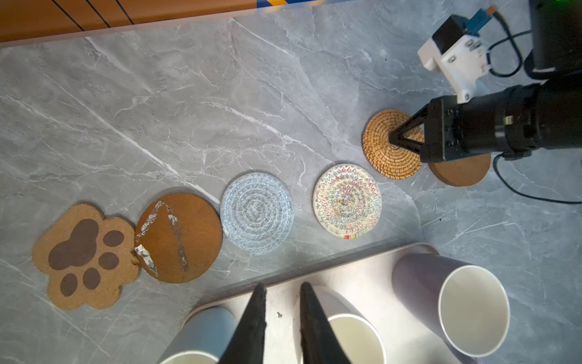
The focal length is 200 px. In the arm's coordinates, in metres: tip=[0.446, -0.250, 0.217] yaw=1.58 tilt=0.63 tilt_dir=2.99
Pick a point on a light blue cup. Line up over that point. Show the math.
Light blue cup: pixel (199, 344)
Going straight down, the gripper lands at: (265, 241)
Gap right in the picture ≈ -0.062 m
Gap up in the picture ≈ -0.070 m
Picture right, in the arm's axes = (cos(yaw), sin(yaw)) = (cos(1.58), sin(1.58)) = (-0.009, 1.000)
Picture up, in the arm's axes = (-sin(yaw), cos(yaw)) = (-1.000, -0.009)
Move = gap right × picture right + gap up × picture up = -0.062 × (-0.009, 1.000) + (-0.070) × (-1.000, -0.009) = (0.071, -0.061) m
Target = tip + move = (0.446, -0.250) + (0.071, -0.061) = (0.517, -0.311) m
Length of the move = √(0.071² + (-0.061)²) = 0.094 m
Lined up before the move (within 0.02 m)? 0.094 ≥ 0.02, so no
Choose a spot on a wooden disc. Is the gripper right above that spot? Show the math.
Wooden disc: pixel (178, 231)
Going straight down, the gripper lands at: (265, 241)
Gap right in the picture ≈ -0.114 m
Gap up in the picture ≈ 0.014 m
Picture right, in the arm's axes = (cos(yaw), sin(yaw)) = (cos(1.58), sin(1.58)) = (-0.009, 1.000)
Picture up, in the arm's axes = (-sin(yaw), cos(yaw)) = (-1.000, -0.009)
Move = gap right × picture right + gap up × picture up = -0.114 × (-0.009, 1.000) + 0.014 × (-1.000, -0.009) = (-0.013, -0.114) m
Target = tip + move = (0.446, -0.250) + (-0.013, -0.114) = (0.433, -0.364) m
Length of the move = √((-0.013)² + (-0.114)²) = 0.115 m
Lined up (within 0.02 m)? 0.115 ≥ 0.02, so no
